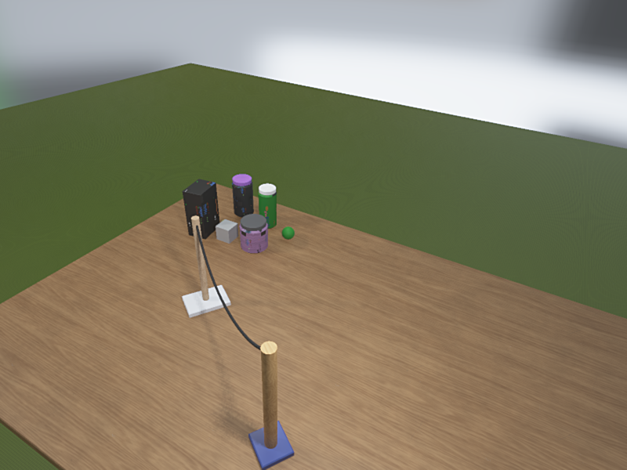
Give me the range from the camera to the block seen at (x=226, y=231). Measure in m. Tell me briefly.
1.32 m from the camera.
Okay, the jar seen at (x=242, y=195) versus point (x=51, y=319): which one's closer to the camera? Tell me briefly.
Point (x=51, y=319) is closest.
How far back from the lens is point (x=378, y=339), in m? Tell me briefly.
About 1.04 m.
how far is it point (x=271, y=201) to the block seen at (x=226, y=231)
Measure in m. Tell me briefly.
approx 0.17 m
